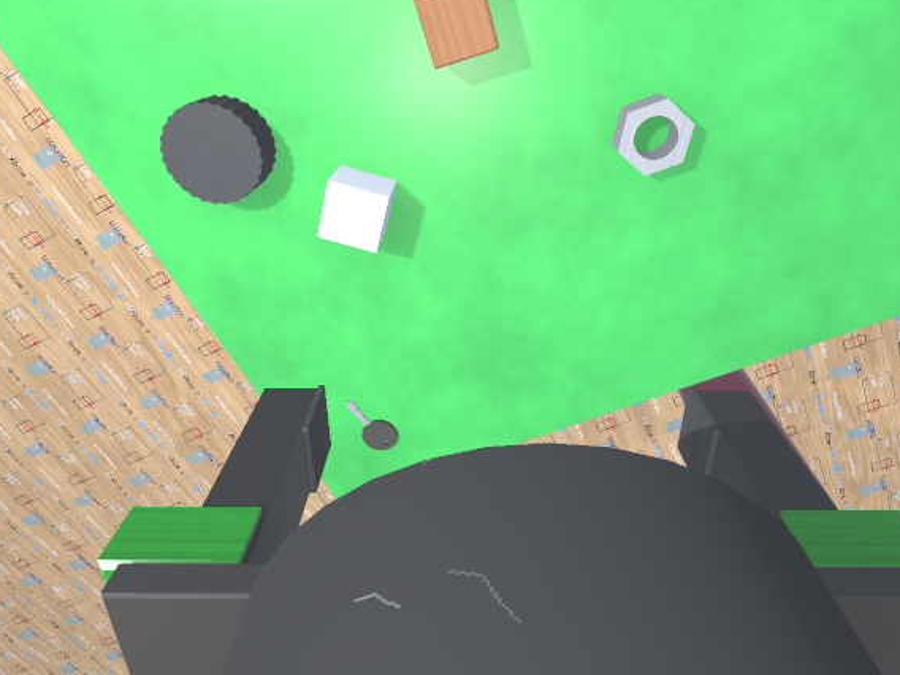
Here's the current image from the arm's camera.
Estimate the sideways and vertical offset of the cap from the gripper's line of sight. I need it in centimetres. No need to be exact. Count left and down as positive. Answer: (+15, -1)
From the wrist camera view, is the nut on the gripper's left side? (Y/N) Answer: N
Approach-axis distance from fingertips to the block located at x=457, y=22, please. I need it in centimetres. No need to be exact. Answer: 22
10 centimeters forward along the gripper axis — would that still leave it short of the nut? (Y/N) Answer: Y
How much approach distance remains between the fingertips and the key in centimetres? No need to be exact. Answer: 26
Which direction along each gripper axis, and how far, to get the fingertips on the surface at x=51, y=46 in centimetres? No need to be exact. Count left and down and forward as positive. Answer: (+25, -7, +27)
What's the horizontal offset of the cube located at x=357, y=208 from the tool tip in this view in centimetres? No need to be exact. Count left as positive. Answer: +7
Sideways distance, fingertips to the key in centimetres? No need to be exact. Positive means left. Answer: +8
